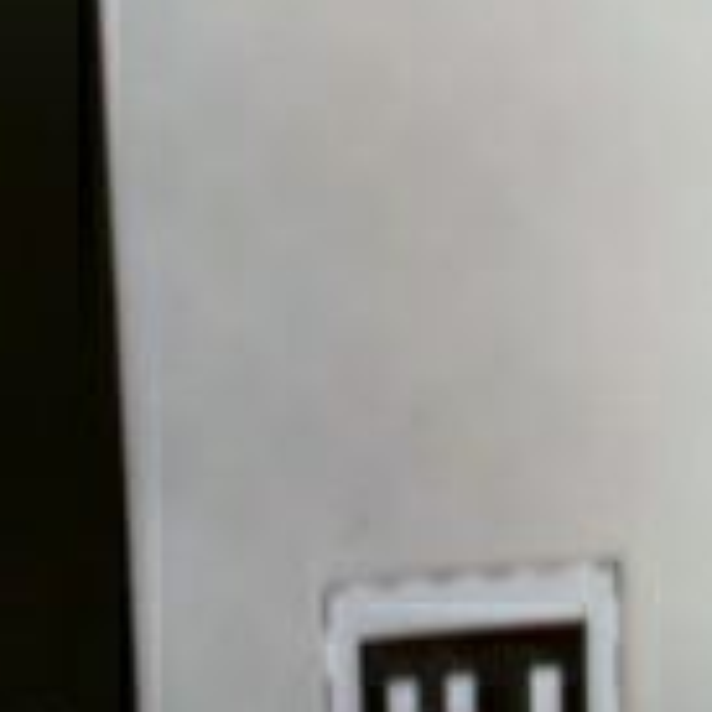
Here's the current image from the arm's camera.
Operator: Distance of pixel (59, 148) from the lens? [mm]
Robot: 221 mm
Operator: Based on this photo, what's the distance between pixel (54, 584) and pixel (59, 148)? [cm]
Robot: 6.8 cm
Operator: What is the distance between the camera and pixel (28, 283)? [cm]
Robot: 22.4 cm
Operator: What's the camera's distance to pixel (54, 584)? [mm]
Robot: 234 mm
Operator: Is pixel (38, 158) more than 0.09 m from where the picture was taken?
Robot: yes
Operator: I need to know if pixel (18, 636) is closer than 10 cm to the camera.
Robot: no
